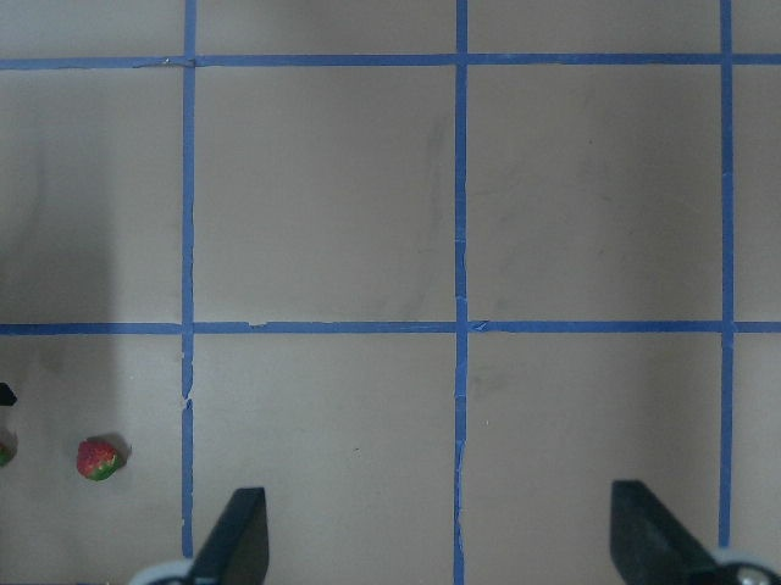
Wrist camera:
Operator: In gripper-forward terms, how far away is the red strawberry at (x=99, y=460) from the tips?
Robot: Around 12.3 in to go.
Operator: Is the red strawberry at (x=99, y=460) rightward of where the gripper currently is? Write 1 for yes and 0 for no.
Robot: 0
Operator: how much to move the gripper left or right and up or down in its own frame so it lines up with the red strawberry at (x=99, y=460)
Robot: It's 10.5 in left and 4.7 in down.
